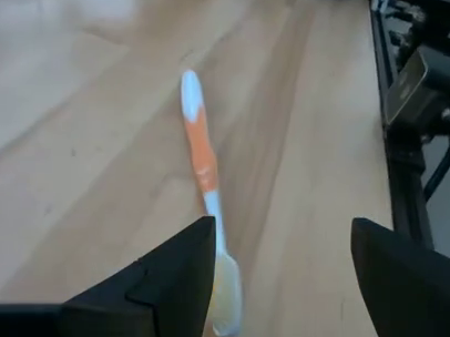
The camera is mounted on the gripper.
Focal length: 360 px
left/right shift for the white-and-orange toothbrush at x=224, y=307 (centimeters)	left 2.0
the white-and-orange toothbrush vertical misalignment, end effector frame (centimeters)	down 3.3
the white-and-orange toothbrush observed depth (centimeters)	12.5
